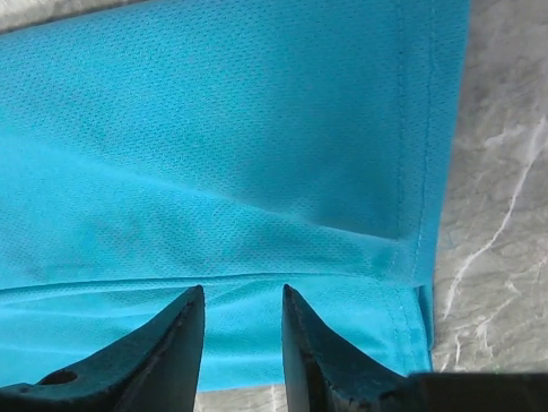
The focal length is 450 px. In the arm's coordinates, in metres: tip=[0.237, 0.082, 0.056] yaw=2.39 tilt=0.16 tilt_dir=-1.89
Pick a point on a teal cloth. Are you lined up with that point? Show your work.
Teal cloth: pixel (242, 140)
Where the gripper would land: (250, 231)
Gap right in the picture ≈ -0.003 m
Gap up in the picture ≈ 0.038 m
Picture right, in the arm's axes = (cos(yaw), sin(yaw)) = (cos(2.39), sin(2.39)) = (-0.731, 0.683)
Picture up, in the arm's axes = (-sin(yaw), cos(yaw)) = (-0.683, -0.731)
Move = gap right × picture right + gap up × picture up = -0.003 × (-0.731, 0.683) + 0.038 × (-0.683, -0.731) = (-0.024, -0.030) m
Target = tip + move = (0.237, 0.082) + (-0.024, -0.030) = (0.213, 0.052) m
Length of the move = √((-0.024)² + (-0.030)²) = 0.038 m
Lined up (within 0.02 m)? 0.038 ≥ 0.02, so no
